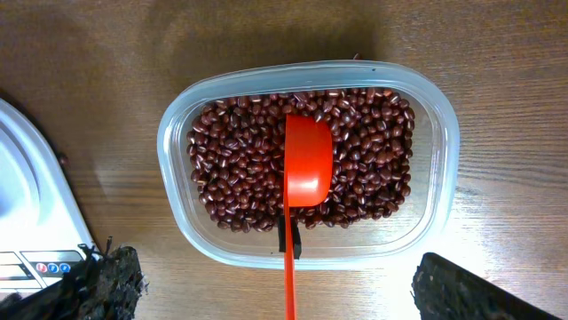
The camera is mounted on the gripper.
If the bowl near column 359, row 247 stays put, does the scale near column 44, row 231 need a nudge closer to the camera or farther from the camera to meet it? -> Closer
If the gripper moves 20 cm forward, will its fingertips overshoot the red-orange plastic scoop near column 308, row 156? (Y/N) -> Y
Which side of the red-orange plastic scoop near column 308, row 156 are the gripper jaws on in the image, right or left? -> Left
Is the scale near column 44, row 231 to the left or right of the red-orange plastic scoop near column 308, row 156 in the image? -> Left
